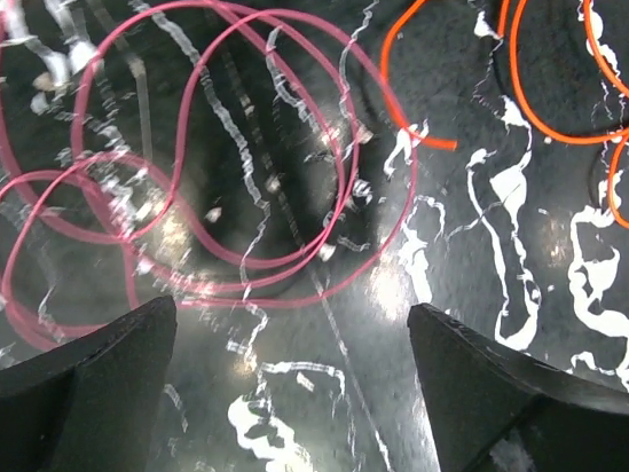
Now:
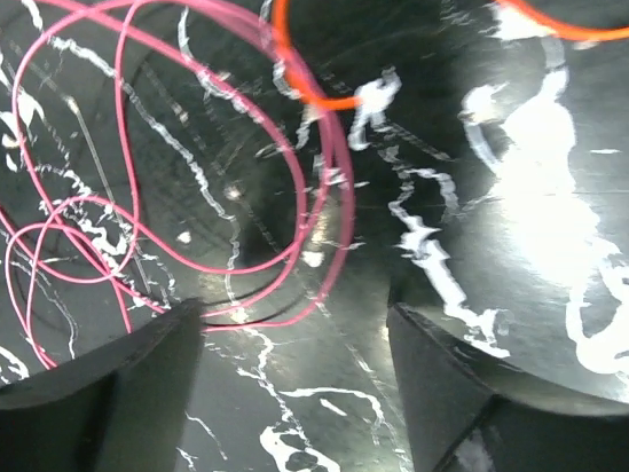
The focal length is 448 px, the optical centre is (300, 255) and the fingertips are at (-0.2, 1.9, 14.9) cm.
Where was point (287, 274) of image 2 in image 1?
[303, 262]
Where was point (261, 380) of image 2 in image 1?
[248, 352]
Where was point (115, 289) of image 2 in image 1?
[122, 253]
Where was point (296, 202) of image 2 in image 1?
[329, 204]
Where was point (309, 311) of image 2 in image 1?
[311, 295]
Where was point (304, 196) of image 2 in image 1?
[335, 200]
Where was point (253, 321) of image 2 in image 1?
[257, 297]
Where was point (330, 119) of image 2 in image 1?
[373, 144]
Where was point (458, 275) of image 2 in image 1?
[431, 281]
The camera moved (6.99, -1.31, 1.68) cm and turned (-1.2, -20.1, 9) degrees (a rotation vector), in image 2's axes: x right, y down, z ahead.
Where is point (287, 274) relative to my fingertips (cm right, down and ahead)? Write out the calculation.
In image 1: (303, 262)
Lens distortion: small
Without the rotation = (303, 262) rotated by (1.2, 20.1, -9) degrees = (467, 239)
Disparity in x = 467 - 287 = 180 px
Pixels from centre = 467 - 300 = 167 px
Depth = (focal length × move right - pixels from centre × move ahead) / disparity = (448 × 6.99 - 167 × 1.68) / 180 = (3131.52 - 280.56) / 180 = 2850.96 / 180 = 15.8 cm
Right of the camera = (x - centre x) × depth / focal length = (287 - 300) × 15.8 / 448 = -0.5 cm
Down from the camera = (y - centre y) × depth / focal length = (274 - 255) × 15.8 / 448 = 0.7 cm
Offset = (right, down, depth) - fingertips = (-0.5, 0.7, 15.8) - (-0.2, 1.9, 14.9) = (-0.3, -1.2, 0.9) cm
Would the fingertips close on that exact spot? no
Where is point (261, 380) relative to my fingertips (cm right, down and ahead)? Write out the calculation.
In image 1: (248, 352)
Lens distortion: small
Without the rotation = (248, 352) rotated by (1.2, 20.1, -9) degrees = (422, 339)
Disparity in x = 422 - 261 = 161 px
Pixels from centre = 422 - 300 = 122 px
Depth = (focal length × move right - pixels from centre × move ahead) / disparity = (448 × 6.99 - 122 × 1.68) / 161 = (3131.52 - 204.96) / 161 = 2926.56 / 161 = 18.2 cm
Right of the camera = (x - centre x) × depth / focal length = (261 - 300) × 18.2 / 448 = -1.6 cm
Down from the camera = (y - centre y) × depth / focal length = (380 - 255) × 18.2 / 448 = 5.1 cm
Offset = (right, down, depth) - fingertips = (-1.6, 5.1, 18.2) - (-0.2, 1.9, 14.9) = (-1.4, 3.2, 3.3) cm
Would the fingertips close on that exact spot? no
